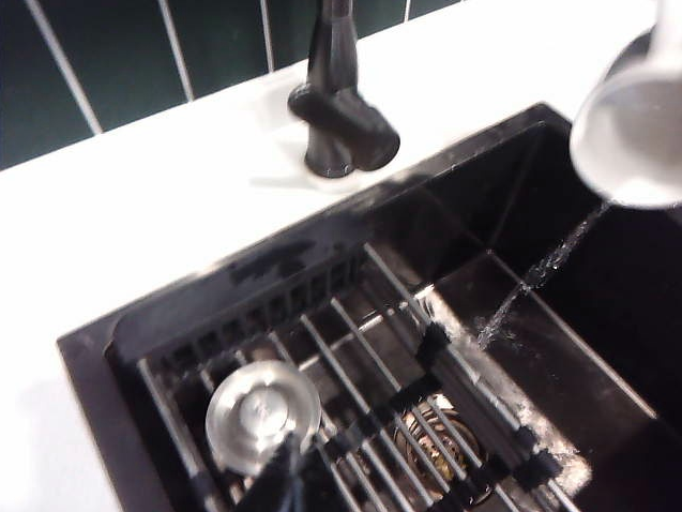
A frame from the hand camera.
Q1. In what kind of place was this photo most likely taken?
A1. At a kitchen sink

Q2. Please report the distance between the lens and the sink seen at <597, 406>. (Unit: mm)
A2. 529 mm

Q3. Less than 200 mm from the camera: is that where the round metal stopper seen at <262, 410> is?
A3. no

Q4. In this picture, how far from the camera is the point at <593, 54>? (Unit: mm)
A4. 567 mm

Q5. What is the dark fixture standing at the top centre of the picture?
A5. A faucet

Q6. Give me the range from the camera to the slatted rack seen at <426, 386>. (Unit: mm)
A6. 401 mm

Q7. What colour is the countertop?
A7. The countertop is white.

